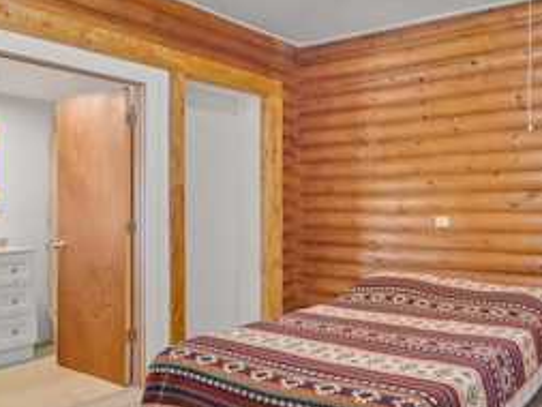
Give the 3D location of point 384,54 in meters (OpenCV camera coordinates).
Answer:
(0.97, -1.25, 4.14)

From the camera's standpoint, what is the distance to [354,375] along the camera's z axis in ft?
6.94

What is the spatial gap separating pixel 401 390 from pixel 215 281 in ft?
9.67

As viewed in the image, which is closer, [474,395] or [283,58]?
[474,395]

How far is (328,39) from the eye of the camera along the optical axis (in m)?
4.53

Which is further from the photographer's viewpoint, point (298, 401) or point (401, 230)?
point (401, 230)

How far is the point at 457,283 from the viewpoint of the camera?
10.6 ft

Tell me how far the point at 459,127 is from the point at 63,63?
258 cm

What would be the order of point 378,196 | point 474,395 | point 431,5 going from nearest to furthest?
1. point 474,395
2. point 431,5
3. point 378,196

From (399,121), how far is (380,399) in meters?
2.70

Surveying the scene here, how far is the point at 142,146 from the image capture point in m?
3.75

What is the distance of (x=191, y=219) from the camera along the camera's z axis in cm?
455

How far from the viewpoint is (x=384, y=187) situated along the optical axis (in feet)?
13.7

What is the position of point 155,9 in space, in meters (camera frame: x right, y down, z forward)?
(-0.70, -1.32, 3.79)

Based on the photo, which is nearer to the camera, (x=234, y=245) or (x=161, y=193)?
(x=161, y=193)

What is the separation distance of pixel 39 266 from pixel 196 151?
1.85m

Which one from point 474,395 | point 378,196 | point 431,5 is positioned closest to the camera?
point 474,395

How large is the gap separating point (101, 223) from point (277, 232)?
4.36ft

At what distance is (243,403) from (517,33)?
298 centimetres

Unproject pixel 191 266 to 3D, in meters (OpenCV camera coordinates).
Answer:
(-0.56, 0.51, 4.51)

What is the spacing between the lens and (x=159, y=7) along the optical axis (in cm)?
381

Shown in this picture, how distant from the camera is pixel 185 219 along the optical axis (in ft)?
13.6

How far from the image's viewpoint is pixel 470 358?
2196 millimetres
